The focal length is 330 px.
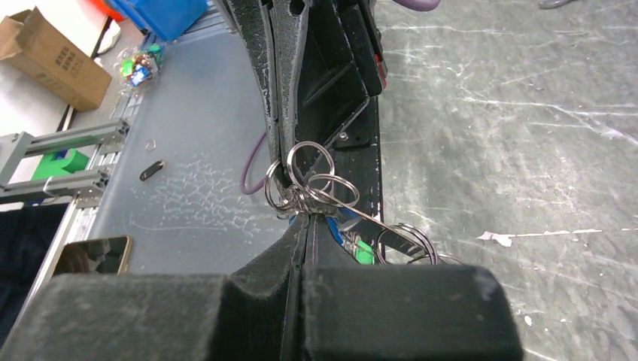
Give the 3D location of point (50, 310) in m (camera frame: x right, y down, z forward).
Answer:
(-0.027, 0.013, 0.031)

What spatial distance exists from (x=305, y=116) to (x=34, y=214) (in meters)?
0.95

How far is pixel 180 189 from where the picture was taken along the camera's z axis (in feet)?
1.74

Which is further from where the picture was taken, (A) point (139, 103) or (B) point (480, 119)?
(A) point (139, 103)

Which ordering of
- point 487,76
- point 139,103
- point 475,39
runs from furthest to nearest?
point 139,103, point 475,39, point 487,76

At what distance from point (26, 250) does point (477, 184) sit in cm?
95.2

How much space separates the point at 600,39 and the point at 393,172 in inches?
12.66

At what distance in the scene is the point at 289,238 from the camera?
108mm

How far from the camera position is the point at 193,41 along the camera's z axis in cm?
73.7

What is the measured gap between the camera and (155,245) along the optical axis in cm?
49.4

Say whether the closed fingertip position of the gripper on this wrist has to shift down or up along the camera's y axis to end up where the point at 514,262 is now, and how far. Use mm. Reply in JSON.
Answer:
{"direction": "down", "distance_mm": 68}

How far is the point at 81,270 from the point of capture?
1.676ft

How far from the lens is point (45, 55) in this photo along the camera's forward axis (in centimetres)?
199.5

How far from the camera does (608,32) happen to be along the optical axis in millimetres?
424

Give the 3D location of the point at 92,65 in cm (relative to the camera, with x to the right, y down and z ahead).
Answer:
(-164.2, -79.8, 227.8)

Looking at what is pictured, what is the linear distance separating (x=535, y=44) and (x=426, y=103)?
0.556 feet

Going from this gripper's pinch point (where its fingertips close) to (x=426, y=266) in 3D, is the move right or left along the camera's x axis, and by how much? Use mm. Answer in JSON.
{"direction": "right", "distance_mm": 16}

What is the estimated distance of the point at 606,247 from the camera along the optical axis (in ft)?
1.04

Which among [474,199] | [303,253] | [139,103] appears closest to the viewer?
[303,253]

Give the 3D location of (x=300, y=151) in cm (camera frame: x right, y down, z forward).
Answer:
(-1.1, -1.2, 14.6)

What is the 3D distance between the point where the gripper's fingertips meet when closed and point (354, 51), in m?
0.10

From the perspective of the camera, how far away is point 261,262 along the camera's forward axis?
3.48 inches

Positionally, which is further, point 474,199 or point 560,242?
point 474,199

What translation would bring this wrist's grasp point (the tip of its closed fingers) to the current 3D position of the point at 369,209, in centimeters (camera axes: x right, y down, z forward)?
(6.2, 2.0, 26.4)

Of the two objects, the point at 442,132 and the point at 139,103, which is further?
the point at 139,103

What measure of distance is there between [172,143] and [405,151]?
0.42m

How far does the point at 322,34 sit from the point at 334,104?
3.8cm
